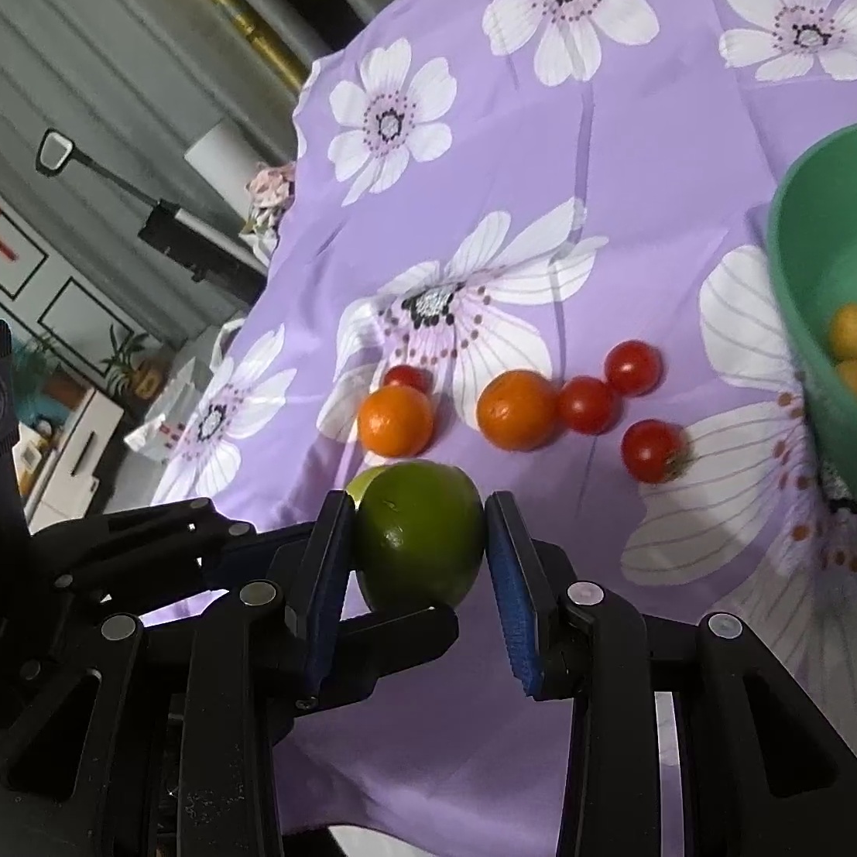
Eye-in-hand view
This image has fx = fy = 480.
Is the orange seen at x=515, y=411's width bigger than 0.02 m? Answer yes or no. Yes
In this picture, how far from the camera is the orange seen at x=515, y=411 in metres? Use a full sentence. From the viewpoint of this photo, the orange seen at x=515, y=411 is 0.227 m away.
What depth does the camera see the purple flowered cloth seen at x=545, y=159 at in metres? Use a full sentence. From the viewpoint of this photo, the purple flowered cloth seen at x=545, y=159 is 0.419 m away.
